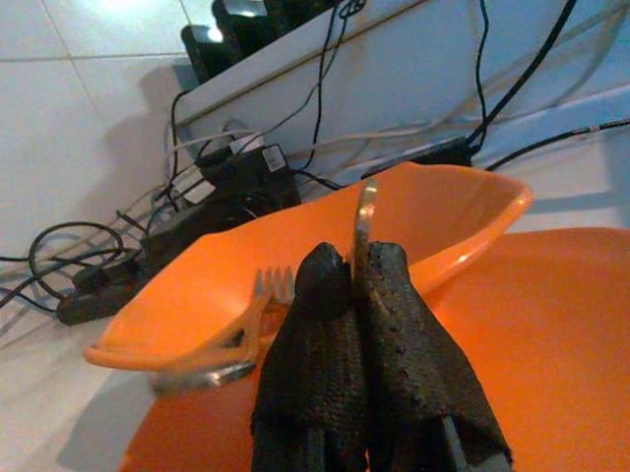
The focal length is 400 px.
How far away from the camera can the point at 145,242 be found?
1.274ft

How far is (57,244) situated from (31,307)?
8.8 centimetres

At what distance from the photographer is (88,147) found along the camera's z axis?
23.36 inches

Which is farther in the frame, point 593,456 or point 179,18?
point 179,18

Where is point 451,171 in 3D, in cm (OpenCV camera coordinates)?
(6.8, -3.5, 19.9)

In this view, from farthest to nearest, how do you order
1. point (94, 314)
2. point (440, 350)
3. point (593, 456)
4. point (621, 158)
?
point (94, 314) > point (621, 158) > point (593, 456) > point (440, 350)

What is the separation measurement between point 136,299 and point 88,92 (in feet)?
1.736

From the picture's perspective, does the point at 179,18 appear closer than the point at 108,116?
No

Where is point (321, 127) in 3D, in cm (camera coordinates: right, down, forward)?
(0.7, -16.0, 55.6)

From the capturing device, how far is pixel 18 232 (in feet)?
1.655

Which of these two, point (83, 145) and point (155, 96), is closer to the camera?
point (83, 145)

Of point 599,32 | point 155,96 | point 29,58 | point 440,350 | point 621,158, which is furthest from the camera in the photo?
point 155,96

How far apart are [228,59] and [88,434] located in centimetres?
59.9

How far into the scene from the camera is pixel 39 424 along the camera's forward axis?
272 mm

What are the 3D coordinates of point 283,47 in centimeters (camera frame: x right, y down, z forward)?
(-4.3, -25.8, 52.5)

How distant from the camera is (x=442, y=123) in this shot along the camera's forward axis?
471mm

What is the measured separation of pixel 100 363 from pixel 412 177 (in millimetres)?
179

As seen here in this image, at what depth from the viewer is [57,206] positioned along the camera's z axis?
0.545 m

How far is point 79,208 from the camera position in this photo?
566 millimetres

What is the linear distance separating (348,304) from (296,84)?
52.9 centimetres

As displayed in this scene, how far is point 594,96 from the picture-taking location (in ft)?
1.291

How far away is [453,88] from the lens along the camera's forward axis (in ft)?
1.465

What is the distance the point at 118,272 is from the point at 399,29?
0.417 m
